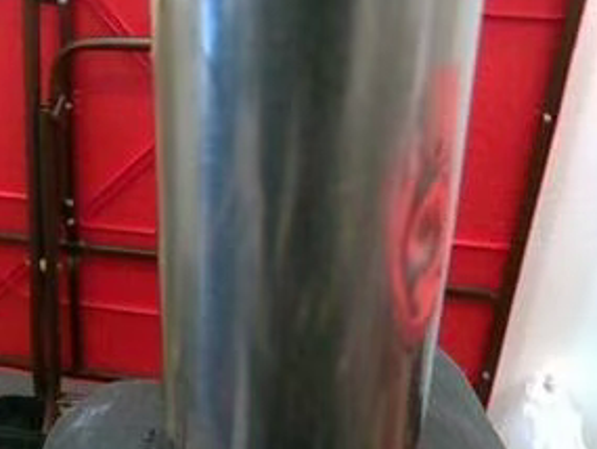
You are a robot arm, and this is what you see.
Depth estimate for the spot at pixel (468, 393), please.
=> About 3.3in from the camera.
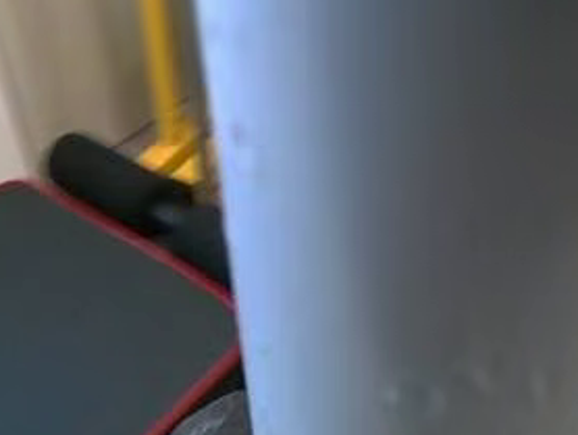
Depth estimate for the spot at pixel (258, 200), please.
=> About 1.9in from the camera.
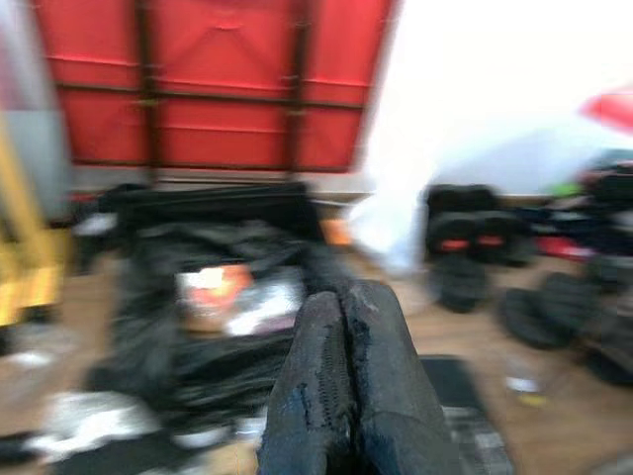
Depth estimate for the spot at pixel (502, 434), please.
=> About 35.7in from the camera.
